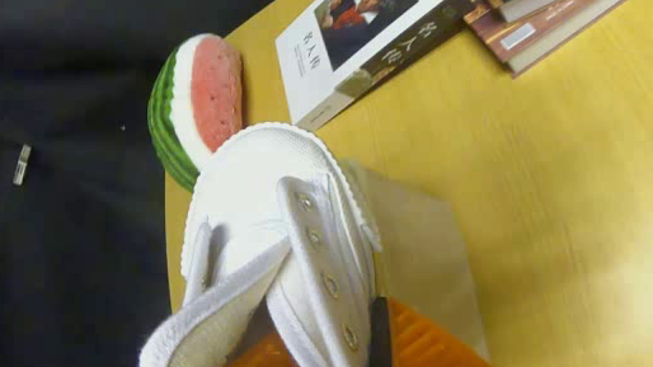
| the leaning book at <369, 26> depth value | 43.1 cm. |
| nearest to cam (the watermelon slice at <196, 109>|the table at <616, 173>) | The table. |
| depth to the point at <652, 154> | 28.3 cm. |
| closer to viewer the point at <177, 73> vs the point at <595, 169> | The point at <595, 169>. |
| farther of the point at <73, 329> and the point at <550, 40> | The point at <73, 329>. |
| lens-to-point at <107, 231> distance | 92.2 cm. |
